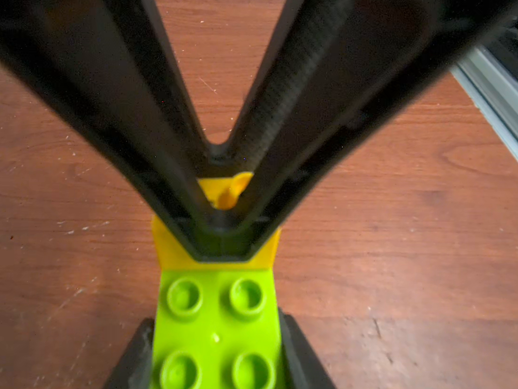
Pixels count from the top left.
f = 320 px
range to the green lego block at pixel (217, 340): 8.2cm
